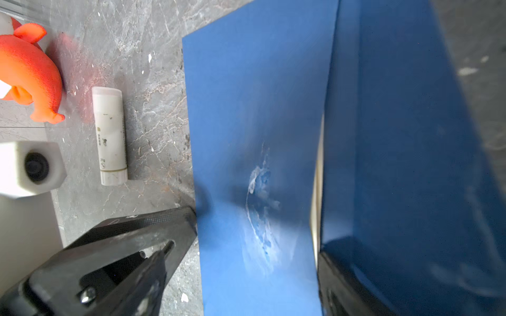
[request] Sweeping left in the camera image, does the gripper travel toward or away from the orange plush toy near column 30, row 79?
[reply] toward
[request] In the camera view, does sliding the orange plush toy near column 30, row 79 toward the white glue stick near column 108, row 98 mean moving it left or right?
[reply] right
[request] For a time-of-flight sensor at the lens, would the white glue stick near column 108, row 98 or the orange plush toy near column 30, row 79 return its echo later? Answer the white glue stick near column 108, row 98 or the orange plush toy near column 30, row 79.
[reply] the orange plush toy
[request] Would panning the wrist camera slightly left bring the white glue stick near column 108, row 98 nearer the image centre?
[reply] yes
